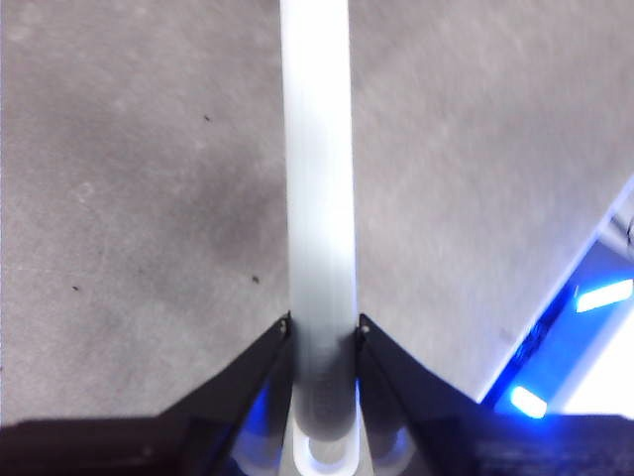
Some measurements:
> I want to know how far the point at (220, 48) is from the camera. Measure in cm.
32.2 cm.
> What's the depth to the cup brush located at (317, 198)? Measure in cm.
11.1 cm.
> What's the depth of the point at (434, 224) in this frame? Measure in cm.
28.4 cm.
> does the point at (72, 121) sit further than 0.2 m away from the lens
Yes.
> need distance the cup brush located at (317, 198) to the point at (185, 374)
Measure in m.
0.214 m.
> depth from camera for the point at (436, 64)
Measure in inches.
11.9 in.
